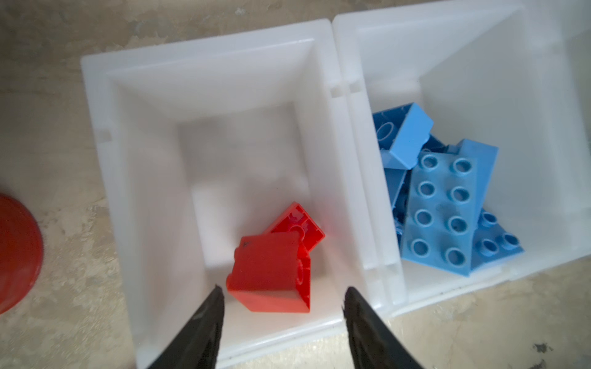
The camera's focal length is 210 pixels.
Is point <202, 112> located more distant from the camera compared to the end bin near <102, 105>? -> Yes
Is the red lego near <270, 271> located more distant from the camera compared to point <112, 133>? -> Yes
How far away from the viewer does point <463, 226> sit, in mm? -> 112 mm, roughly.
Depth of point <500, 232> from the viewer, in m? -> Estimated at 0.143 m.
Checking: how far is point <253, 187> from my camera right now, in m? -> Estimated at 0.174 m.
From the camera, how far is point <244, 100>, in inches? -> Close to 6.1 in.
